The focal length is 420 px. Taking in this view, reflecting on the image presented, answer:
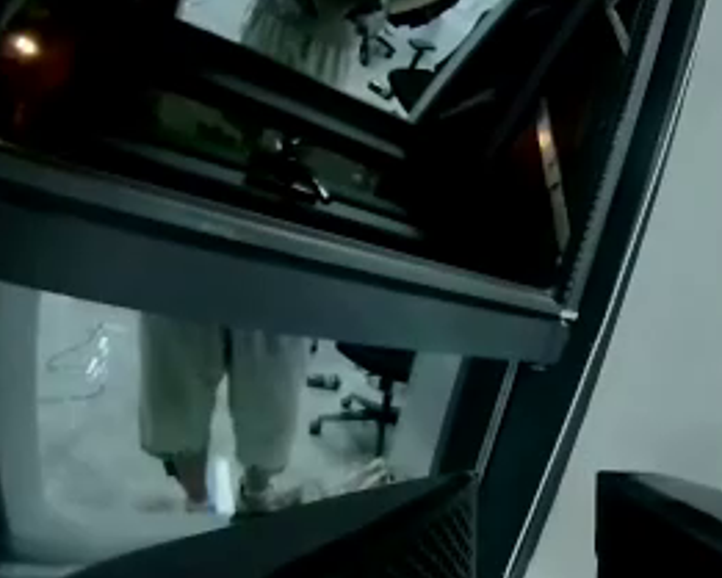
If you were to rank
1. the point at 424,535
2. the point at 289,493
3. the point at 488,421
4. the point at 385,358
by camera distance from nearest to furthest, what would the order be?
1. the point at 424,535
2. the point at 488,421
3. the point at 289,493
4. the point at 385,358

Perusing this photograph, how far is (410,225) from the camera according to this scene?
872 mm

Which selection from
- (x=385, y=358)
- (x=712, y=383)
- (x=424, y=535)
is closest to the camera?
(x=424, y=535)

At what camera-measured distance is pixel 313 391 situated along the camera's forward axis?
2845 mm

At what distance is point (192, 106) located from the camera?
92.8 cm

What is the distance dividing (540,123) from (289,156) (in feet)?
1.470

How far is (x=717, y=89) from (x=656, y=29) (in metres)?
0.136

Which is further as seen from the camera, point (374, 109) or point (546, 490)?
point (374, 109)

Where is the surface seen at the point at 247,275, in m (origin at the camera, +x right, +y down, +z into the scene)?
(-0.104, -0.012, 0.408)

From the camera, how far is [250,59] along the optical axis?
0.959 meters

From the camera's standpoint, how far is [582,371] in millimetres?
523

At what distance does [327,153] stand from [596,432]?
0.855m

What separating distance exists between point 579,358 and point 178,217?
50.8 cm

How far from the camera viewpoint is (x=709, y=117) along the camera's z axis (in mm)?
405

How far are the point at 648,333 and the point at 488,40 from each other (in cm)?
78.0

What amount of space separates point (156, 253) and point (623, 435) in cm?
57.1

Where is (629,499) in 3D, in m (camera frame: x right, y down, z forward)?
(0.054, 0.048, 0.073)

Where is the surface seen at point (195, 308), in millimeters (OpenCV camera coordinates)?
(-150, 17, 403)

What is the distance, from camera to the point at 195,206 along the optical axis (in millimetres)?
382

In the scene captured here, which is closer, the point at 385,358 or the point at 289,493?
the point at 289,493

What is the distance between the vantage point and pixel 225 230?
390 millimetres

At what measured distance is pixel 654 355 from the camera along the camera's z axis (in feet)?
1.457
